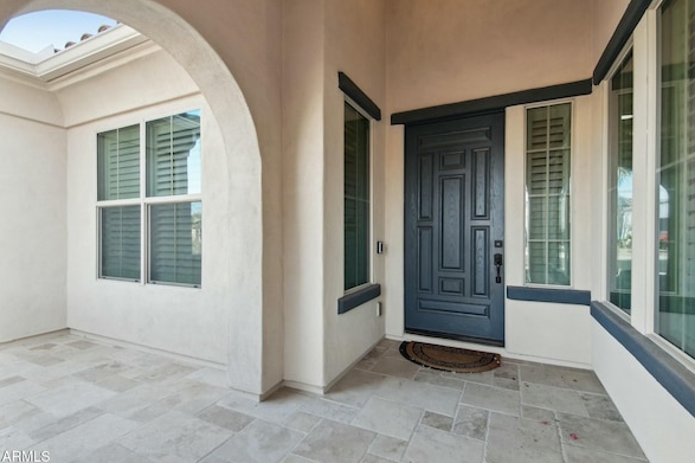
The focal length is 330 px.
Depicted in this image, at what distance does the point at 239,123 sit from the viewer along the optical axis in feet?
7.76

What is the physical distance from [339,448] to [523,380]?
1.72 metres

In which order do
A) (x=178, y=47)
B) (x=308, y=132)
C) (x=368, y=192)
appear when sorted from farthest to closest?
1. (x=368, y=192)
2. (x=308, y=132)
3. (x=178, y=47)

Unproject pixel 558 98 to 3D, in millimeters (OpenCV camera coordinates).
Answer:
(1943, -1226, 3069)

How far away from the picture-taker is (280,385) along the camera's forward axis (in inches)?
104

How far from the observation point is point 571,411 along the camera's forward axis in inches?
90.8

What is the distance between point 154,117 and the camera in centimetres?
350

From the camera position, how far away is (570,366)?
9.94ft

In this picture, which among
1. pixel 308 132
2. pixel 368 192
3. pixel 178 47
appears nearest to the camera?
pixel 178 47

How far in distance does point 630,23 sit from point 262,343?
10.6ft

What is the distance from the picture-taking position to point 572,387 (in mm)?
2646

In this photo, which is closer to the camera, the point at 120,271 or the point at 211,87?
the point at 211,87

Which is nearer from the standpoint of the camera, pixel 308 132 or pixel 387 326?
pixel 308 132

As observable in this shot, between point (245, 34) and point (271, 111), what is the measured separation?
525mm

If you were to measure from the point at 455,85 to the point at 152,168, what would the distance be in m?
3.36

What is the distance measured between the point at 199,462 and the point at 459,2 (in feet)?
14.7

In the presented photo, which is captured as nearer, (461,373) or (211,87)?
(211,87)

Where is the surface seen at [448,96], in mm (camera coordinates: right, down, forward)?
(1061, -1428, 3497)

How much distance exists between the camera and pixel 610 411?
2298 millimetres

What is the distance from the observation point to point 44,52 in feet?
12.3

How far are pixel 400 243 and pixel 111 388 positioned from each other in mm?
2939

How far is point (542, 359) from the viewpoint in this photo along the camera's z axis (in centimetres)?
313

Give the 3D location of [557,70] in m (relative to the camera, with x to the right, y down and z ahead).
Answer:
(1.94, -1.50, 3.08)
